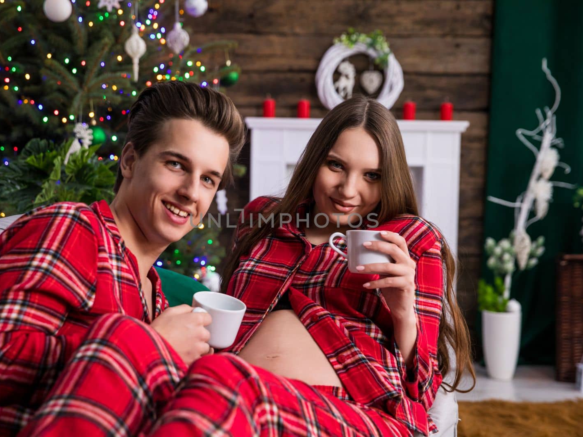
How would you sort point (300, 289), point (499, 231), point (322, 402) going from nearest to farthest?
1. point (322, 402)
2. point (300, 289)
3. point (499, 231)

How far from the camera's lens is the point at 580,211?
386cm

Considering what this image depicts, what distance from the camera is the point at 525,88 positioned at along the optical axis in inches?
153

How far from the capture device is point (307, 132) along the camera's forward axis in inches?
150

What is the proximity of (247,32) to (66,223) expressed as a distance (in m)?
3.18

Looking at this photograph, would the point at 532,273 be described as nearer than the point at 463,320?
No

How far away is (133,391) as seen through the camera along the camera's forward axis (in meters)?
0.84

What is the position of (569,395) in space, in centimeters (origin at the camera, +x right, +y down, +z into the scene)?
(165, 104, 328)

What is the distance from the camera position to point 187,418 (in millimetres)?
783

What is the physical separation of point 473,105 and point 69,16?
108 inches

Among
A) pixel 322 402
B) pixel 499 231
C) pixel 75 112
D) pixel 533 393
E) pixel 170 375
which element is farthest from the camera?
pixel 499 231

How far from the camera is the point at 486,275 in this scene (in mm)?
3988

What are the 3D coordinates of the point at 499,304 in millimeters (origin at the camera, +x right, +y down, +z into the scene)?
(1335, 556, 3563)

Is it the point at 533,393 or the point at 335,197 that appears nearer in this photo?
the point at 335,197

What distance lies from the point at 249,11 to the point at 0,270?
10.9 feet

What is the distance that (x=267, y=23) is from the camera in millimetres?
3904

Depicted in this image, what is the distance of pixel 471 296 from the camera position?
411 cm

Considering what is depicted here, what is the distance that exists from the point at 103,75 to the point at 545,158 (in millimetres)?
2727

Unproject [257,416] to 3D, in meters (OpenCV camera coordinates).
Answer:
(-0.06, 0.32, 0.90)

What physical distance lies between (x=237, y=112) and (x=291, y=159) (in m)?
2.48

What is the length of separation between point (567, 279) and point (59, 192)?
2.95m

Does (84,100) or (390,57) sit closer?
(84,100)

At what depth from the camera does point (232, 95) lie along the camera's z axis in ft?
12.9
